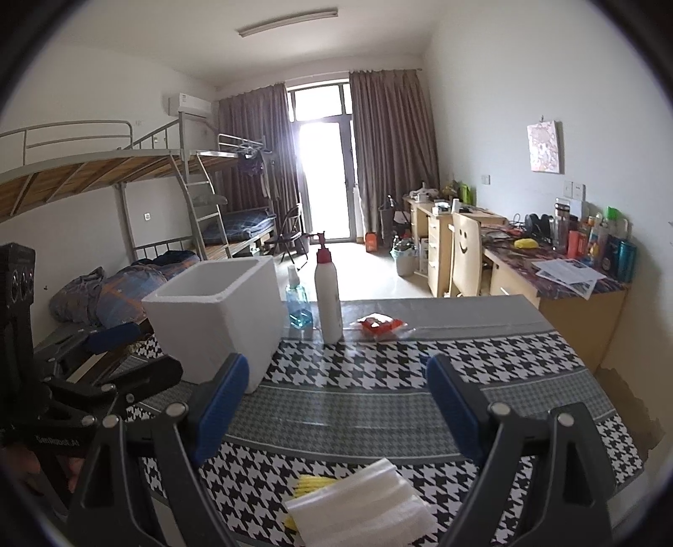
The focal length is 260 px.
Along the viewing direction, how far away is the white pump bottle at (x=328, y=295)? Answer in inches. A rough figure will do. The white pump bottle at (x=328, y=295) sits about 16 in away.
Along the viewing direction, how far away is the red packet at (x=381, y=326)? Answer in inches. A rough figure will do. The red packet at (x=381, y=326) sits about 17 in away.
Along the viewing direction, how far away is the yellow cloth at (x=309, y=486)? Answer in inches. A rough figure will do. The yellow cloth at (x=309, y=486) sits about 8 in away.
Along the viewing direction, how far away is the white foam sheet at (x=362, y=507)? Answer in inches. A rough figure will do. The white foam sheet at (x=362, y=507) sits about 7 in away.
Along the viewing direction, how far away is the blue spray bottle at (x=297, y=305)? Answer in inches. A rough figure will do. The blue spray bottle at (x=297, y=305) sits about 19 in away.
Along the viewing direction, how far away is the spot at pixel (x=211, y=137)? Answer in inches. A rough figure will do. The spot at pixel (x=211, y=137) sits about 126 in away.
